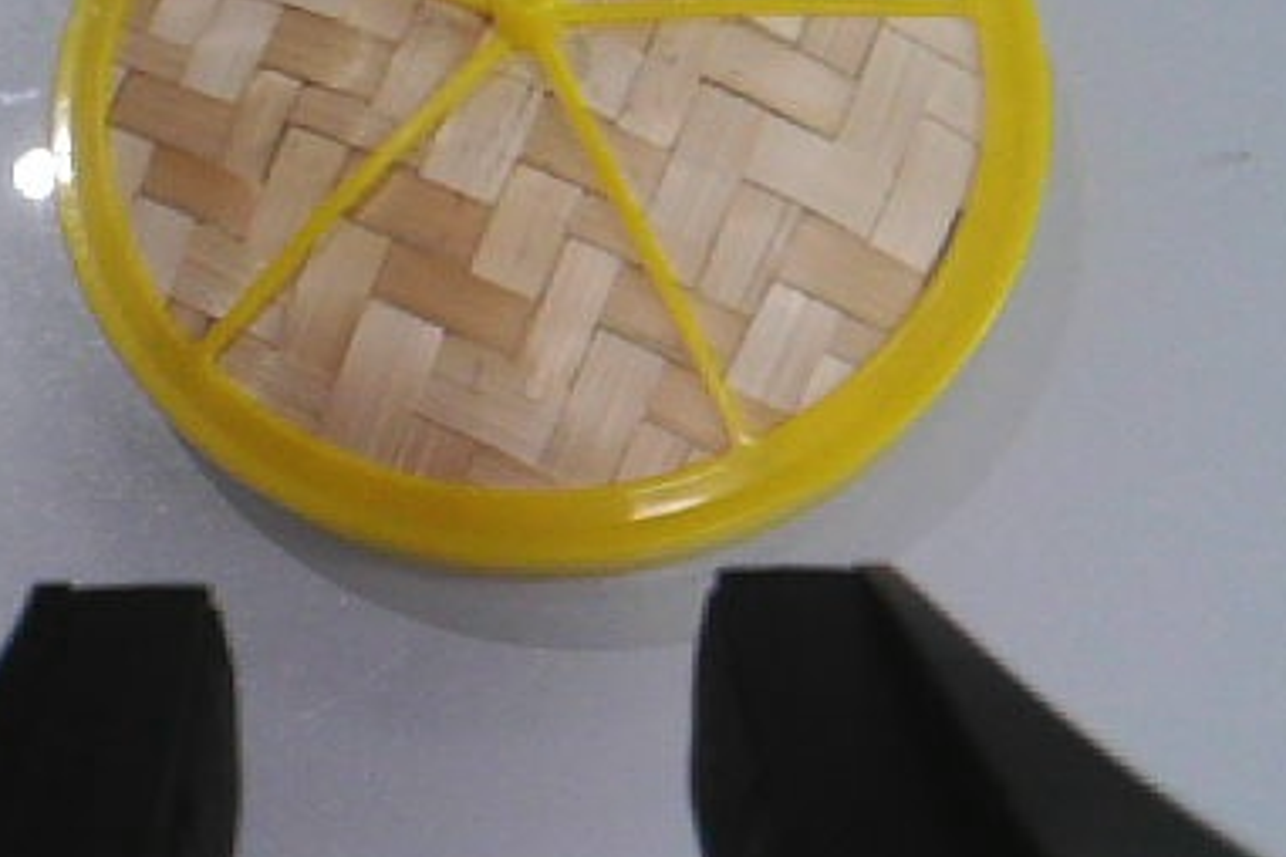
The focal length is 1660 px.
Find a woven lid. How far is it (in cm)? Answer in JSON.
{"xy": [555, 82], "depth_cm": 35.3}
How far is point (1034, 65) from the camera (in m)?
0.368
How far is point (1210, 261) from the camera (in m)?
0.367
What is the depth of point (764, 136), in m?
0.353
